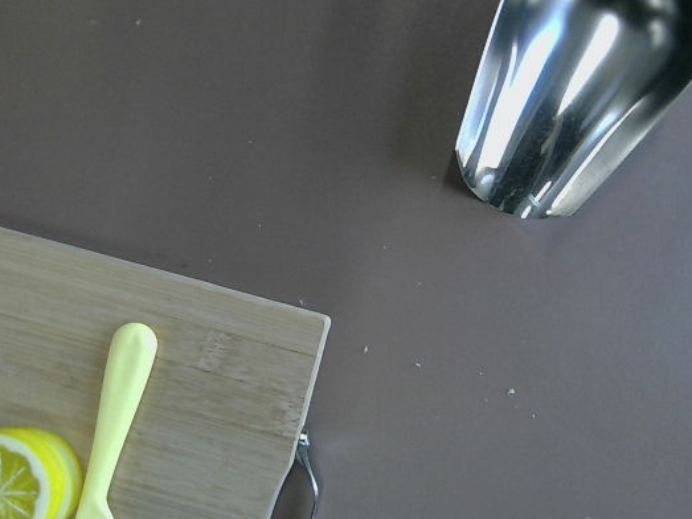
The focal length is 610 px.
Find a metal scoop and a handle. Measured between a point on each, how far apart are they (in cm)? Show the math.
Metal scoop: at (589, 53), depth ≈ 29.7 cm
Handle: at (127, 364), depth ≈ 30.7 cm
Offset in the image plane ≈ 27.5 cm
Depth offset = 30.7 - 29.7 = 1.0 cm
Straight-line distance = sqrt(offset in the image plane^2 + depth offset^2) = sqrt(27.5^2 + 1.0^2) = 27.5 cm
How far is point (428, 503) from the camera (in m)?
0.334
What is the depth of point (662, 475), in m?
0.330
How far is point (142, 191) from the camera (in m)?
0.328
